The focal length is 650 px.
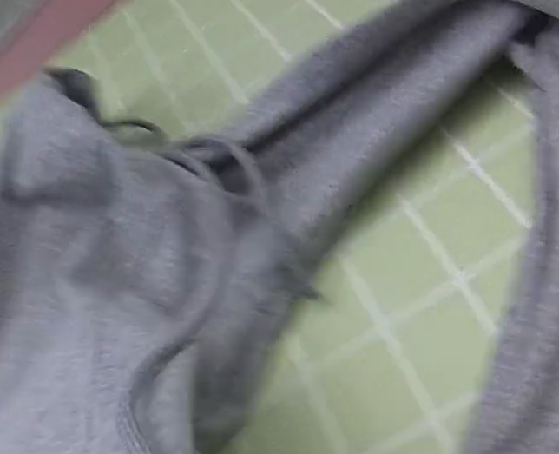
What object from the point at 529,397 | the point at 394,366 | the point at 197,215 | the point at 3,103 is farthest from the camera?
the point at 3,103

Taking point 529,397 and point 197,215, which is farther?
point 197,215

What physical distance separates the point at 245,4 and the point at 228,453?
321 mm

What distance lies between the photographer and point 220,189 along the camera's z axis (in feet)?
1.015

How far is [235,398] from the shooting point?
27.3 cm

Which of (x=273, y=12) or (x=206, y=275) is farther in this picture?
(x=273, y=12)

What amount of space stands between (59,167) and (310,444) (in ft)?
0.583

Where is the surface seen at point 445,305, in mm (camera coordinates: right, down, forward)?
(70, 31, 264)

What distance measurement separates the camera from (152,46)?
0.482m

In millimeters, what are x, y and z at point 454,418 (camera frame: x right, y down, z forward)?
(69, 71, 235)

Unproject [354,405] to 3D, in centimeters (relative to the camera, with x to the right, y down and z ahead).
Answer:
(3.2, 7.2, 25.6)

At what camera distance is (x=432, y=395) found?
24.4 centimetres

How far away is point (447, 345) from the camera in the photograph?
0.253 metres

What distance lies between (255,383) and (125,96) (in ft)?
0.865

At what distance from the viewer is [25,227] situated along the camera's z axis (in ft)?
1.015

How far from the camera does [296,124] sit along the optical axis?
31.9 cm

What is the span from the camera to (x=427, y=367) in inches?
9.93

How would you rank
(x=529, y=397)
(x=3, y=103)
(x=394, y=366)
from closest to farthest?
(x=529, y=397), (x=394, y=366), (x=3, y=103)

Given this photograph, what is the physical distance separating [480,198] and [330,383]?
0.107 meters

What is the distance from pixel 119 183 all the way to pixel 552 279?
19.8 centimetres

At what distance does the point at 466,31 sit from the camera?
0.979ft

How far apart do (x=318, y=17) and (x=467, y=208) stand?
0.186m
